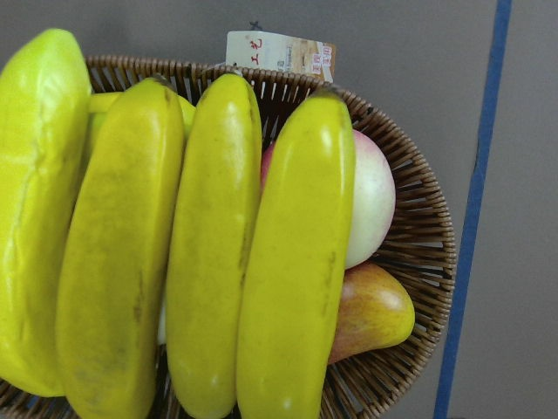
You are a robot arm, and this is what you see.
The spot at (374, 127) appears at a camera distance of 236 mm.
Between the pink-white round fruit at (370, 200) and the dark wicker basket at (418, 227), the one that lies farther from the camera is the dark wicker basket.
The red-yellow fruit at (370, 310) appears at a camera distance of 224 mm.
The spot at (389, 318) and the pink-white round fruit at (370, 200) sit about 75 mm from each other.
